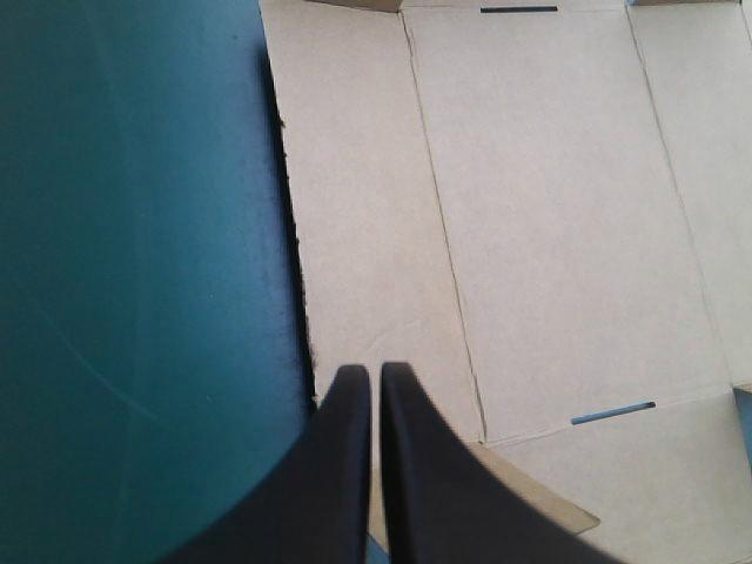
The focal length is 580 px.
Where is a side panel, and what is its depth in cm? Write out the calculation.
Position in the image: (364, 212)
Edge pixels: (297, 234), (438, 207)
Apparent span = √((438 − 297)² + (234 − 207)²) = 144 px
Real span ≈ 9.0 cm
Distance = focal length × real span ÷ apparent span = 580 × 9.0 ÷ 144 = 36.2 cm
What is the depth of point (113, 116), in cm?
32.9
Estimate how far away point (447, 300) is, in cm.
35.1
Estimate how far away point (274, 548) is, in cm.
6.0
